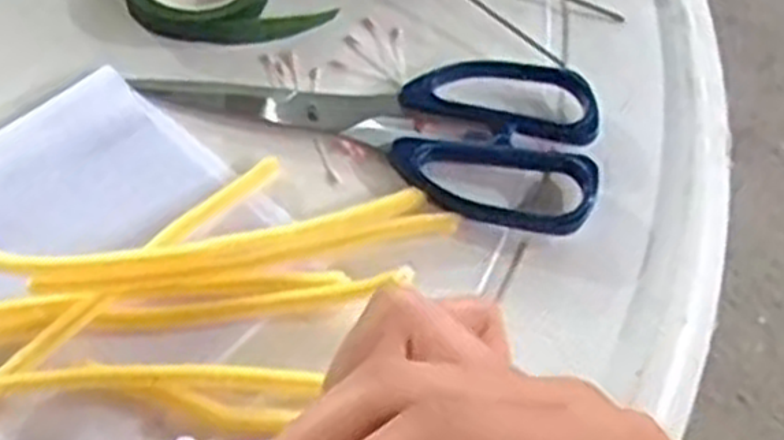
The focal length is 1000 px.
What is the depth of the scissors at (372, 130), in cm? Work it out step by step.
Edge pixels: (132, 85), (595, 163)
Actual size across the line of sight ≈ 17.8 cm
Apparent size = sqrt((595 - 132)^2 + (163 - 85)^2) = 470 px
Depth = focal length * actual size / apparent size = 1000 * 17.8 / 470 = 37.9 cm
